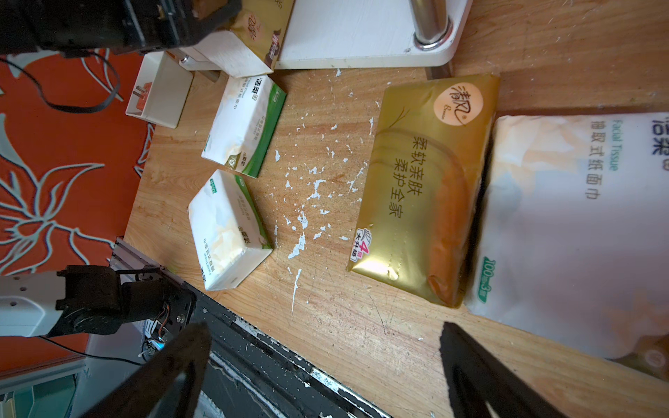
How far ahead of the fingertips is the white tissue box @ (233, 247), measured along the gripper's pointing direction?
That'd be 17.6 cm.
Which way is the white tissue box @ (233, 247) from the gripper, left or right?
Left, that's it.
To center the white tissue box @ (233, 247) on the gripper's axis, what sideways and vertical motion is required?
It's 12.0 cm to the left and 8.9 cm down.
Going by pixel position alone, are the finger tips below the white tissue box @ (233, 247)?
Yes.
